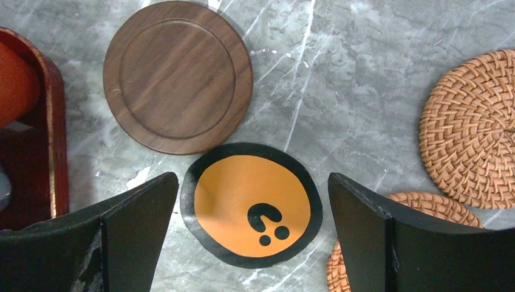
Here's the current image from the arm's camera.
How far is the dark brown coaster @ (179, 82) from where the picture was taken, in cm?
around 15.7 centimeters
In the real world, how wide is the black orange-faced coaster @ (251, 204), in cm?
around 8.4 centimeters
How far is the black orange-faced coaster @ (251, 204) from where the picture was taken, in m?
around 0.169 meters
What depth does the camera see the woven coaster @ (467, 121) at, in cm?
around 16.0 centimeters
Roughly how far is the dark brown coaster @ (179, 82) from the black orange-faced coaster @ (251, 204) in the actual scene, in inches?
around 3.4 inches
